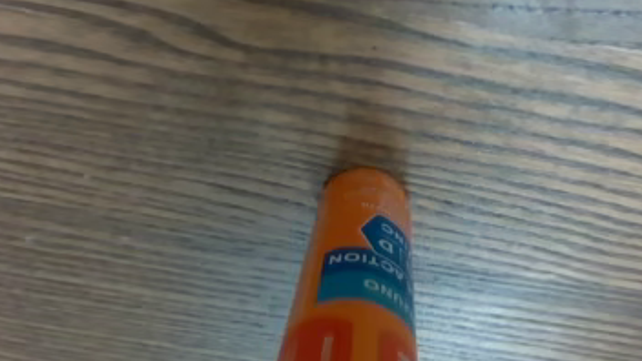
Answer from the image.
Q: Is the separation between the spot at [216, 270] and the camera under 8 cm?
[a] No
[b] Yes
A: a
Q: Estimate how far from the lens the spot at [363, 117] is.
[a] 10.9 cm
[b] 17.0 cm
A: b
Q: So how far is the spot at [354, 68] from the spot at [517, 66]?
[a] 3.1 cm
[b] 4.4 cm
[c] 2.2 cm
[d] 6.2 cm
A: b
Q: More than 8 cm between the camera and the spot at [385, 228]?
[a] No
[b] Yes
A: b
